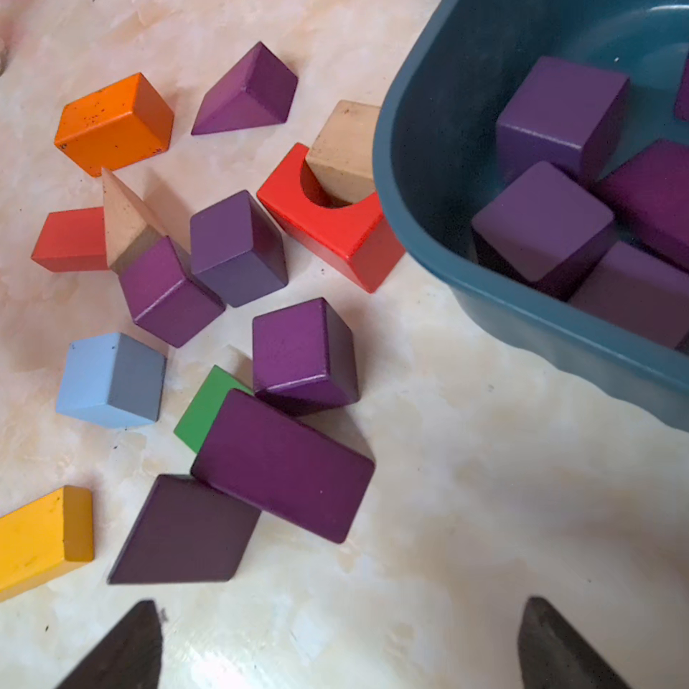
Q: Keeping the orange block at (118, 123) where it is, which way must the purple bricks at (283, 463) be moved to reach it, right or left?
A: left
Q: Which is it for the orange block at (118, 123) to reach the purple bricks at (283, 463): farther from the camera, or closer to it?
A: closer
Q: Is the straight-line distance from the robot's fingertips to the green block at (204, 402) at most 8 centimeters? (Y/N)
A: N
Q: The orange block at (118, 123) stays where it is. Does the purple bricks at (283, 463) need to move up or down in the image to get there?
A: up
